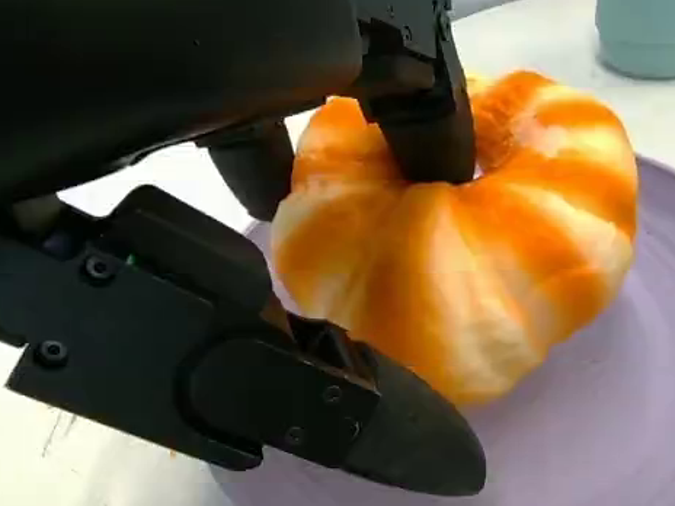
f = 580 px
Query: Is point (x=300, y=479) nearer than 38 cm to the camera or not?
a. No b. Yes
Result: b
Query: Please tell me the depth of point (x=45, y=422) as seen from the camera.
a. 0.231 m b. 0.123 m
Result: a
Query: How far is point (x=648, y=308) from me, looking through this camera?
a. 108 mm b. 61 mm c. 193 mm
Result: c
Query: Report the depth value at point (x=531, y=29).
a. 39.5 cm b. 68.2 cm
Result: a
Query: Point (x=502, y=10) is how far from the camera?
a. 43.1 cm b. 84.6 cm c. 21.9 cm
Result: a
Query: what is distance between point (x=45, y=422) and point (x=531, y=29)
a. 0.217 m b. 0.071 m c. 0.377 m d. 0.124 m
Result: c
